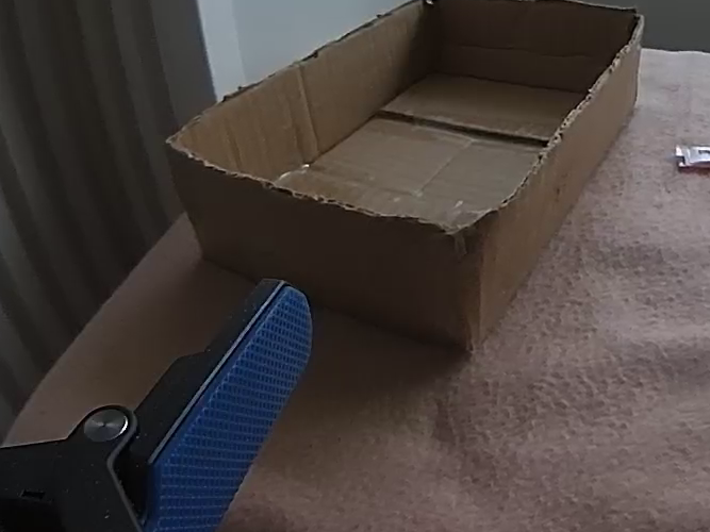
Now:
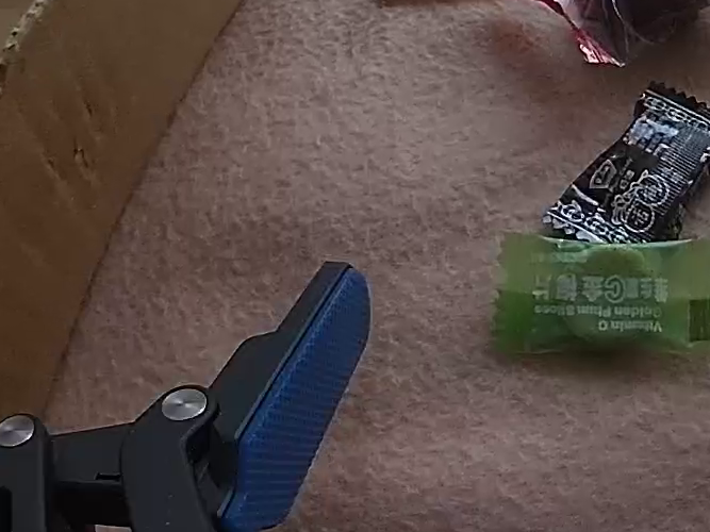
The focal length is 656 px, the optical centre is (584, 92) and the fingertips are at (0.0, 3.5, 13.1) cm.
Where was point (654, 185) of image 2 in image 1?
out of view
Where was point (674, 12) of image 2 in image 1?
out of view
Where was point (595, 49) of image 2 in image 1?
out of view
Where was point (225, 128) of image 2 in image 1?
[607, 212]
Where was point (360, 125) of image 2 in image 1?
[680, 217]
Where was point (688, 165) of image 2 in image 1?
out of view
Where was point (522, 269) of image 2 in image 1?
out of view
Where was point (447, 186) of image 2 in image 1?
out of view
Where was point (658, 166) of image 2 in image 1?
out of view
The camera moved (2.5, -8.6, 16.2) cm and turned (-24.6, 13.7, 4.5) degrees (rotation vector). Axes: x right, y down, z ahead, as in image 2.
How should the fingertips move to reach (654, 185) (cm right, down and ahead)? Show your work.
Match in image 1: out of view, so can't triangulate
Estimated depth: about 14.4 cm
Right of the camera = (x - centre x) * depth / focal length = (654 - 584) * 14.4 / 656 = 1.5 cm
Down from the camera = (y - centre y) * depth / focal length = (185 - 92) * 14.4 / 656 = 2.0 cm
Offset = (right, down, depth) - fingertips = (1.5, 2.0, 14.4) - (0.0, 3.5, 13.1) = (1.5, -1.5, 1.3) cm
Is that point where the fingertips would close? no
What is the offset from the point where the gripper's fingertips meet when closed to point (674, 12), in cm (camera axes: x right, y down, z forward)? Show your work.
Match in image 1: out of view, so can't triangulate
Estimated depth: about 17.8 cm
Right of the camera = (x - centre x) * depth / focal length = (674 - 584) * 17.8 / 656 = 2.4 cm
Down from the camera = (y - centre y) * depth / focal length = (12 - 92) * 17.8 / 656 = -2.2 cm
Offset = (right, down, depth) - fingertips = (2.4, -2.2, 17.8) - (0.0, 3.5, 13.1) = (2.4, -5.7, 4.7) cm
Is that point where the fingertips would close? no
